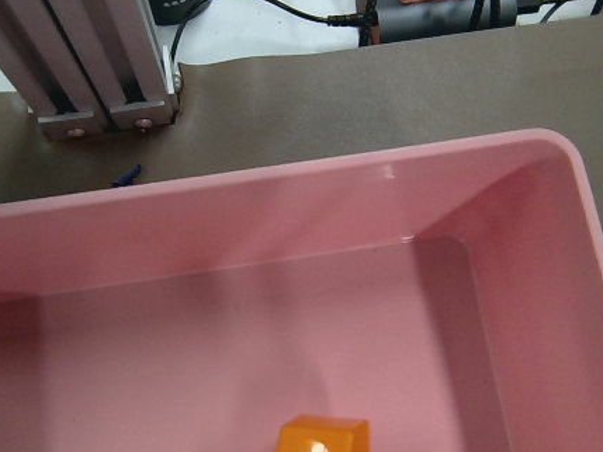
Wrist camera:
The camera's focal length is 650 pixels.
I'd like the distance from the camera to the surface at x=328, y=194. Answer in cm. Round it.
24 centimeters.
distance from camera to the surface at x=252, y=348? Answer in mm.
301 millimeters.
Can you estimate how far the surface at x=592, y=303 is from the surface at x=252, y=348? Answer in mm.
148 millimeters.
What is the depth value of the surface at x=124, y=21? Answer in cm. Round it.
25 centimeters.
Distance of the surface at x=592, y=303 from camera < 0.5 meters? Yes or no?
Yes.
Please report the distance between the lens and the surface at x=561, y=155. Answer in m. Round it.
0.23 meters.
